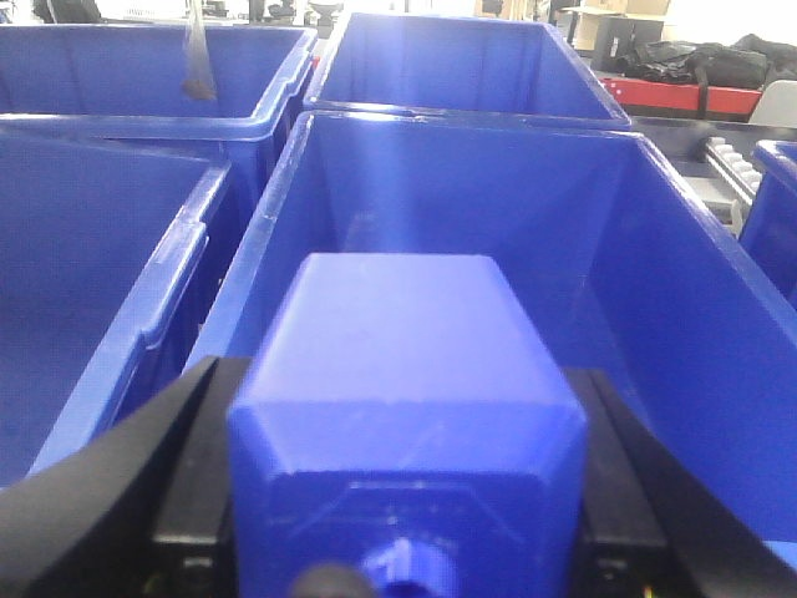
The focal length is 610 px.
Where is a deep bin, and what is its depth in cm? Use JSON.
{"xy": [405, 65], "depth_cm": 104.3}
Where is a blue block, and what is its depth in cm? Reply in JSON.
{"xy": [407, 420], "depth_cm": 7.2}
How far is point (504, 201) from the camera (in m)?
0.65
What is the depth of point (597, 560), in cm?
7.2
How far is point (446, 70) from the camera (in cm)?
103.8
